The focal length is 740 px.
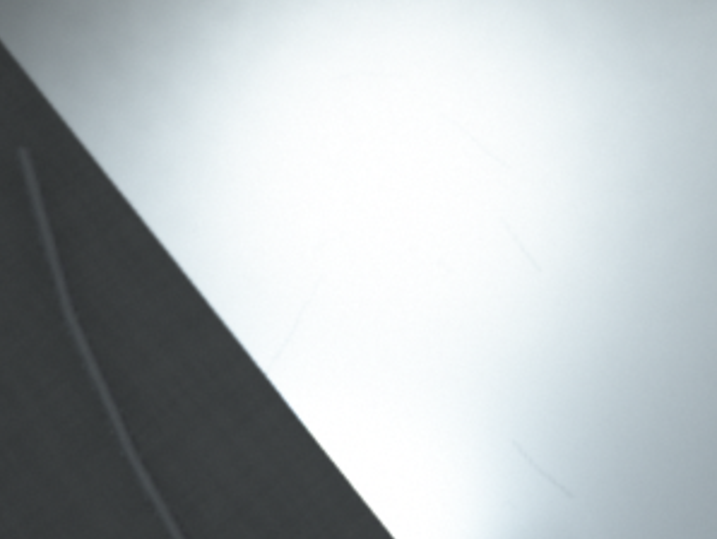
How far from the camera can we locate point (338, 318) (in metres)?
0.187

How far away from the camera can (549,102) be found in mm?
202

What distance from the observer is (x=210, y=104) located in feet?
0.657

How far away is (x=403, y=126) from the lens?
20.0 cm

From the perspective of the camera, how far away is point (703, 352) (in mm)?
187

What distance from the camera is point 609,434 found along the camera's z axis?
181 mm

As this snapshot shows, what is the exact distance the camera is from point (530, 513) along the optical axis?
6.92 inches

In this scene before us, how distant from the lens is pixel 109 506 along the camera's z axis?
174 mm

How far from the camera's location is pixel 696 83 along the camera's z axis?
0.205 meters
